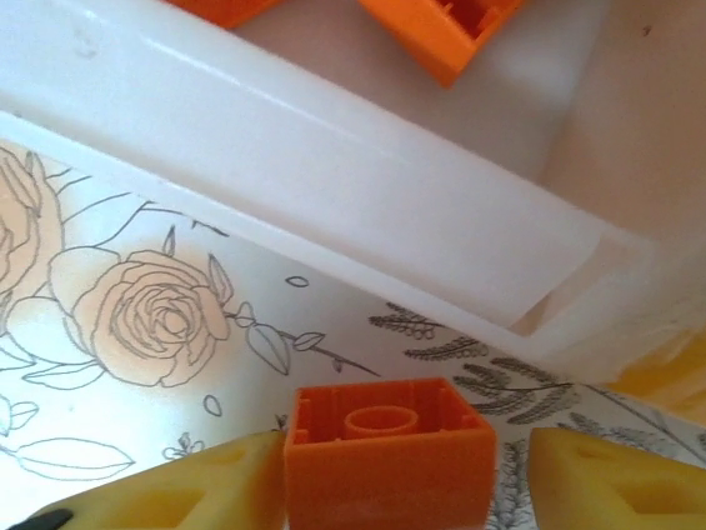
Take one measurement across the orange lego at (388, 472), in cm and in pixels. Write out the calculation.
Actual size ≈ 3.2 cm
Opposite edges: (285, 475), (493, 470)
Apparent size = √((493 − 285)² + (475 − 470)²) = 208 px
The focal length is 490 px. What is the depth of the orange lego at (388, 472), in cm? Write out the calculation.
Distance = focal length × actual size / apparent size = 490 × 3.2 / 208 = 7.5 cm
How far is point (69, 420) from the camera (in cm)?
9.3
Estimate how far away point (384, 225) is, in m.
0.062
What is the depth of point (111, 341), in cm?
9.3
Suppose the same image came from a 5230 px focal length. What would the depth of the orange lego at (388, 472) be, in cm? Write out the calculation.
Distance = focal length × actual size / apparent size = 5230 × 3.2 / 208 = 80.5 cm
